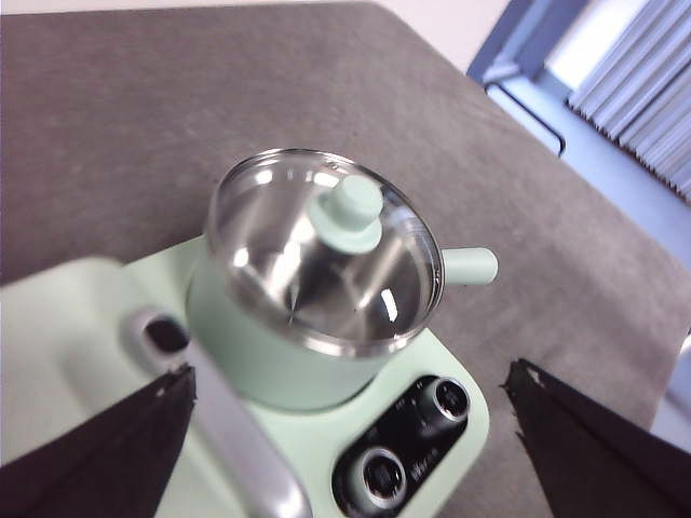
Please say if the lid is on the left or right of the tool.
left
Is the lid still farther away than 40 cm along the line the tool tip is pointing?
no
